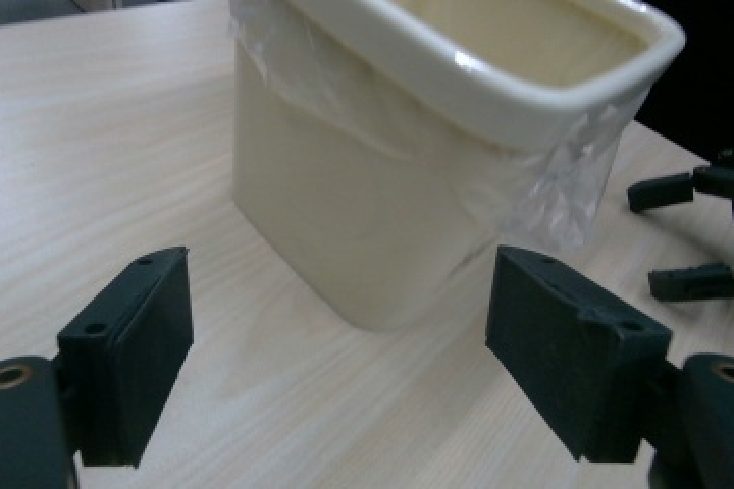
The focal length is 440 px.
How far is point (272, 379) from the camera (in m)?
0.21
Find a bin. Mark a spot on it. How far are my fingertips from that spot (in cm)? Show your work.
Where the fingertips would meet: at (347, 270), depth: about 11.2 cm
Bin: at (435, 113), depth: about 13.6 cm
Forward = object depth - fingertip depth = 13.6 - 11.2 = 2.4 cm
Right of the fingertips: about 2.9 cm
Down from the fingertips: about -4.7 cm
Straight-line distance = sqrt(forward^2 + right^2 + down^2) = sqrt(2.4^2 + 2.9^2 + (-4.7)^2) = 6.0 cm
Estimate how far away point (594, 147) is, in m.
0.19
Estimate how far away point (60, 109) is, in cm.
30.4
